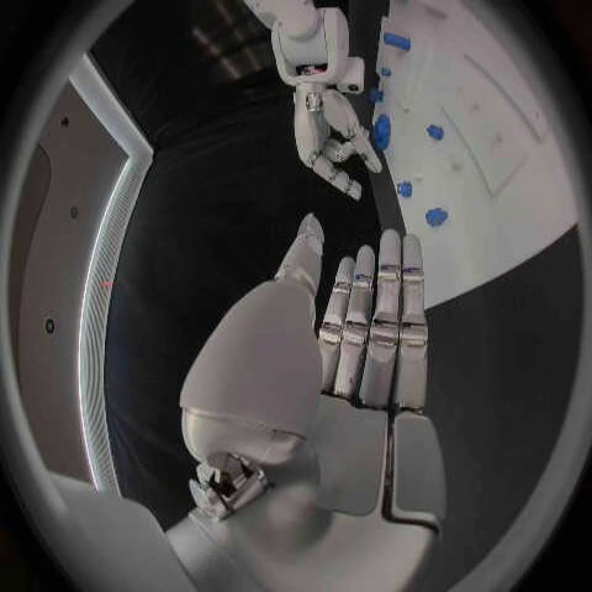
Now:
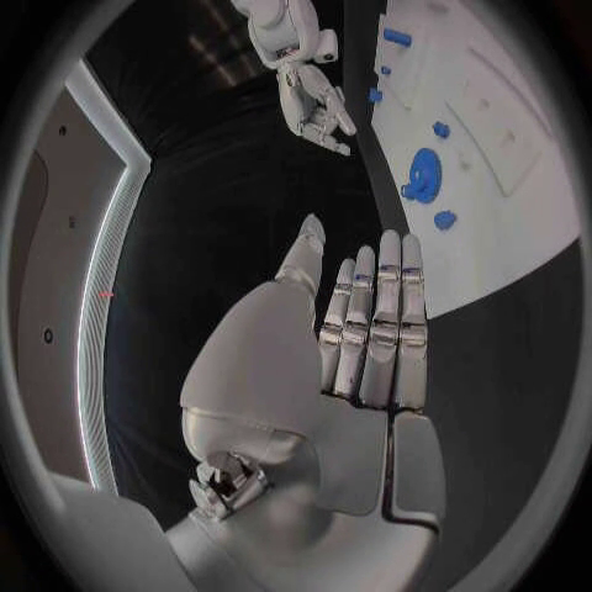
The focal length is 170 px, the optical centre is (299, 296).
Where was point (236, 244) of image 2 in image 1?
[237, 237]
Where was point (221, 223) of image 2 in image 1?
[222, 216]
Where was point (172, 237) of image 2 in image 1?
[173, 229]
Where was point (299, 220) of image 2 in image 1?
[298, 218]
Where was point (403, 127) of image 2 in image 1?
[401, 128]
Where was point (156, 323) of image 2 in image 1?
[156, 314]
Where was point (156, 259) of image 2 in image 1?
[157, 250]
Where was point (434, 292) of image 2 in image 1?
[427, 286]
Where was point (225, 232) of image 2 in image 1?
[226, 225]
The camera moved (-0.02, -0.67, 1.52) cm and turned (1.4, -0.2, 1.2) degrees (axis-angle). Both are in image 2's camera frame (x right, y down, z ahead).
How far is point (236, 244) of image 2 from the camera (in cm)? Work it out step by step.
In image 1: (237, 237)
Lens distortion: too large to triangulate
Estimated depth ≈ 80.1 cm
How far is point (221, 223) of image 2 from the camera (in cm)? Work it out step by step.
In image 1: (222, 216)
Lens distortion: too large to triangulate
Estimated depth ≈ 84.4 cm
